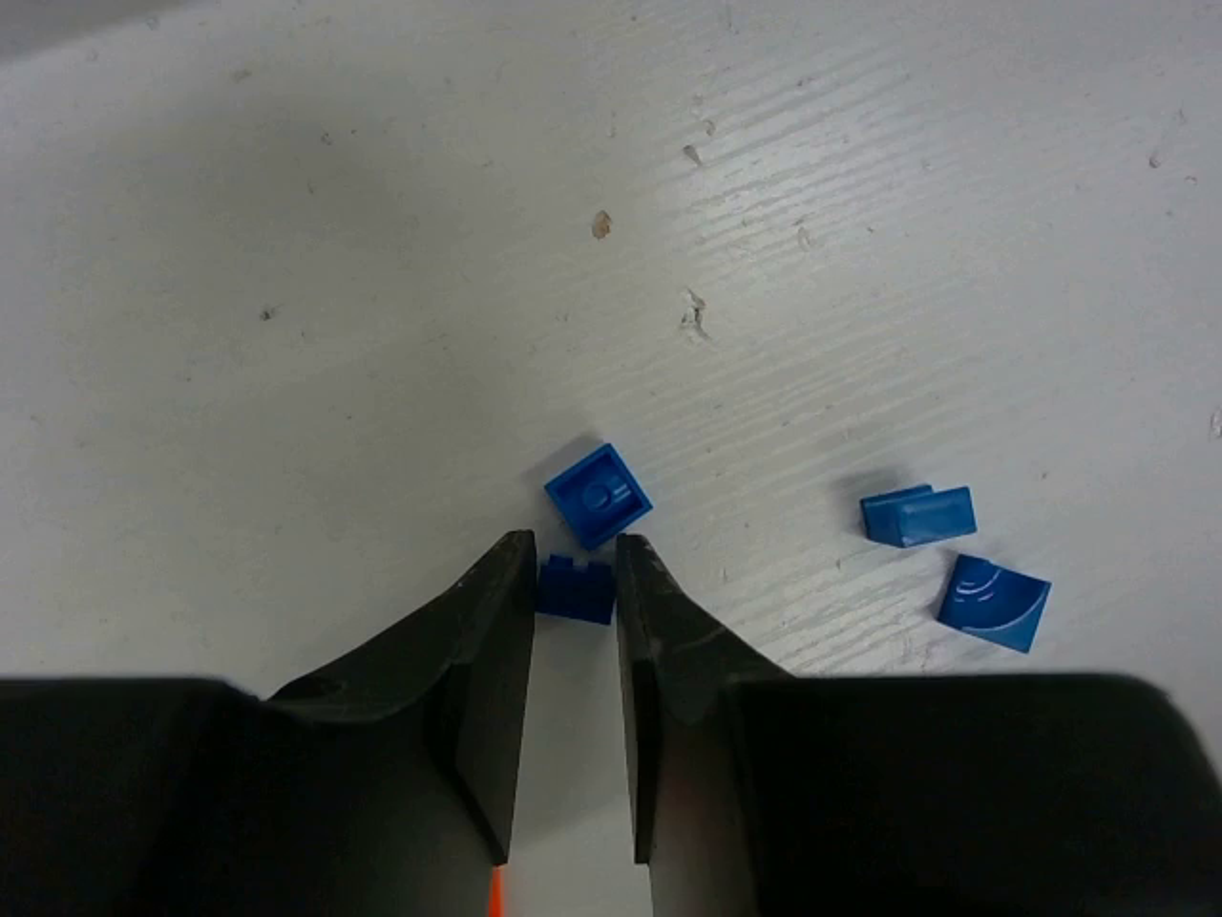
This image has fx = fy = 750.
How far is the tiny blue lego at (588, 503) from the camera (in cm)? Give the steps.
Real size ≈ 1.6 cm
Edges: (566, 519), (630, 475)
Apparent size = √((630 - 566)² + (519 - 475)²) = 78 px
Depth = focal length × real size / apparent size = 750 × 1.6 / 78 = 15.4 cm
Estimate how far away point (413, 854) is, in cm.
6.3
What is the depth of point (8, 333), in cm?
14.6
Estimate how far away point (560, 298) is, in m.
0.155
